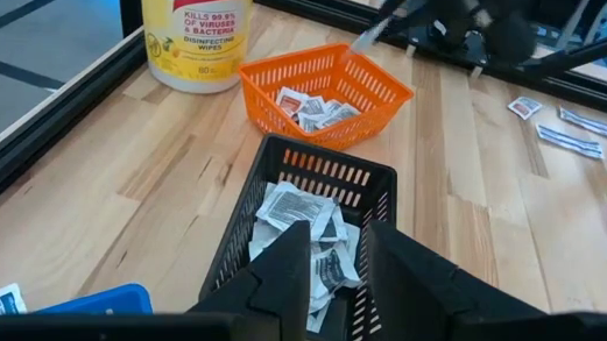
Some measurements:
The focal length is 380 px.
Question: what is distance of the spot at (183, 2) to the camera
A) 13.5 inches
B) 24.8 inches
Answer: A

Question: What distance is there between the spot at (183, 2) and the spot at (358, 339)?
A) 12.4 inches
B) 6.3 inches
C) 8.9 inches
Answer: A

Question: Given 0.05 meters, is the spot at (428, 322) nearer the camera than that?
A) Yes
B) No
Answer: B

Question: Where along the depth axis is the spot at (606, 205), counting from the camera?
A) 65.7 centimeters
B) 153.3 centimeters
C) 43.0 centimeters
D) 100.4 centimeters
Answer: C

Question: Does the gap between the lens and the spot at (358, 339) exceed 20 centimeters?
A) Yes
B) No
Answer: A

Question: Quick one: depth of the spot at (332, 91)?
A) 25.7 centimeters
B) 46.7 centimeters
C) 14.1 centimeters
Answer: B

